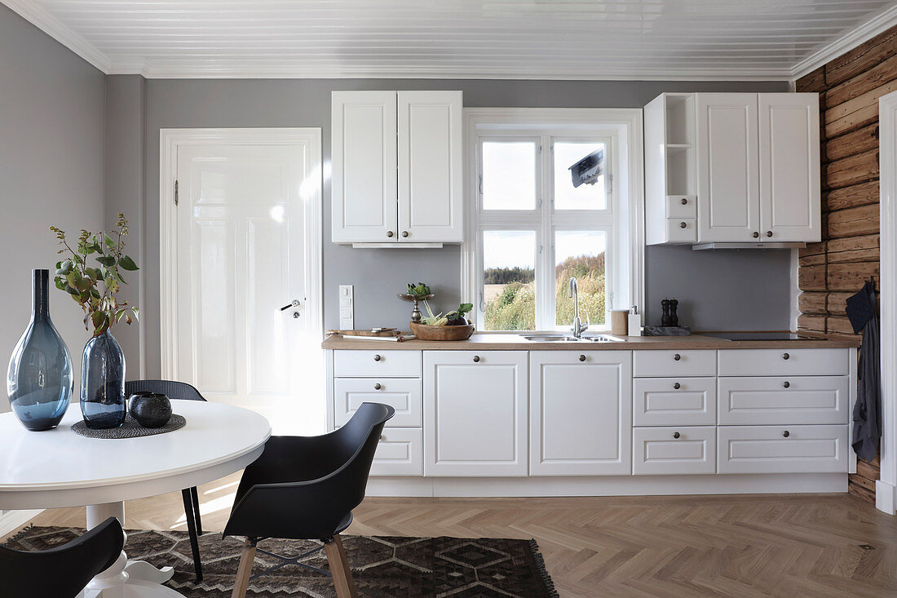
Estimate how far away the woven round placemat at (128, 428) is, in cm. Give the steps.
Edges: (73, 431), (185, 419)
True span ≈ 35.5 cm
Span in the image = √((185 − 73)² + (431 − 419)²) = 113 px
Focal length ≈ 560 px
Distance from the camera = focal length × true span ÷ span in the image = 560 × 35.5 ÷ 113 = 175.9 cm
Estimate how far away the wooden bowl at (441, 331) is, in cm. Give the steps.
Edges: (410, 330), (473, 333)
True span ≈ 35.0 cm
Span in the image = √((473 − 410)² + (333 − 330)²) = 63 px
Distance from the camera = focal length × true span ÷ span in the image = 560 × 35.0 ÷ 63 = 311.1 cm
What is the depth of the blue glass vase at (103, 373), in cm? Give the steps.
Edges: (101, 333), (103, 428)
True span ≈ 29.7 cm
Span in the image = √((103 − 101)² + (428 − 333)²) = 95 px
Distance from the camera = focal length × true span ÷ span in the image = 560 × 29.7 ÷ 95 = 175.1 cm
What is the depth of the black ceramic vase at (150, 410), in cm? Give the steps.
Edges: (128, 410), (172, 410)
True span ≈ 13.9 cm
Span in the image = 172 − 128 = 44 px
Distance from the camera = focal length × true span ÷ span in the image = 560 × 13.9 ÷ 44 = 176.9 cm
